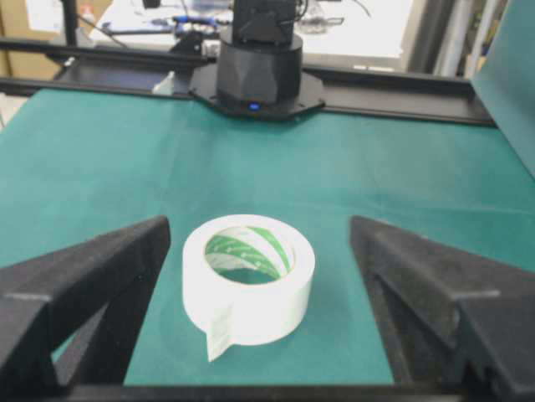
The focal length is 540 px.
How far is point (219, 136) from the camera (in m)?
0.71
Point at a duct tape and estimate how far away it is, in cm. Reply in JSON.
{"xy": [236, 313], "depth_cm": 40.3}
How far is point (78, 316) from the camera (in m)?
0.09
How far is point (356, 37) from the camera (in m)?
1.24
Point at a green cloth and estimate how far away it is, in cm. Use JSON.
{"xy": [94, 163], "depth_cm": 63.0}
